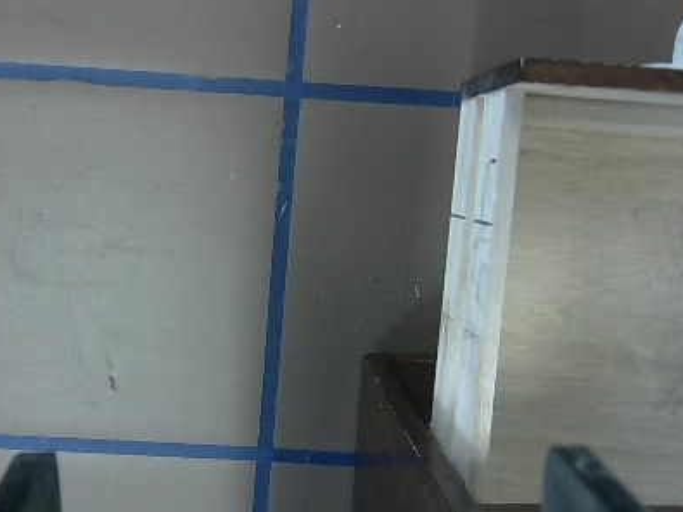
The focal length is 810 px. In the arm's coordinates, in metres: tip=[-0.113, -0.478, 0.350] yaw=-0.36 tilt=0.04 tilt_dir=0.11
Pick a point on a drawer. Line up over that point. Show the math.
Drawer: pixel (630, 298)
Spot straight below the gripper: (253, 219)
Offset right in the image ≈ 0.179 m
Offset up in the image ≈ -0.026 m
Image right, in the arm's axes = (cos(yaw), sin(yaw)) = (cos(-0.36), sin(-0.36)) = (0.936, -0.352)
Image up, in the arm's axes = (-sin(yaw), cos(yaw)) = (0.352, 0.936)
Move = offset right × image right + offset up × image up = 0.179 × (0.936, -0.352) + (-0.026) × (0.352, 0.936) = (0.158, -0.087) m
Target = tip + move = (-0.113, -0.478) + (0.158, -0.087) = (0.045, -0.565) m
Distance to move = √(0.158² + (-0.087)²) = 0.180 m
Lined up already (within 0.02 m)? 0.180 ≥ 0.02, so no
